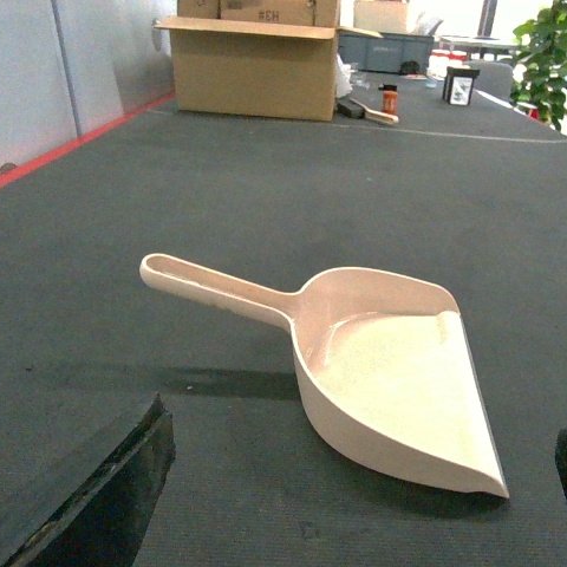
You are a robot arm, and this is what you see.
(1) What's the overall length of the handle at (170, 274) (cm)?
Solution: Best guess, 13 cm.
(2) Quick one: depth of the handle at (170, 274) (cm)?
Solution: I'd estimate 39 cm.
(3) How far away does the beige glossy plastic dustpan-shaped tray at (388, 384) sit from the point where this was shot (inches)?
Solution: I'd say 16 in.
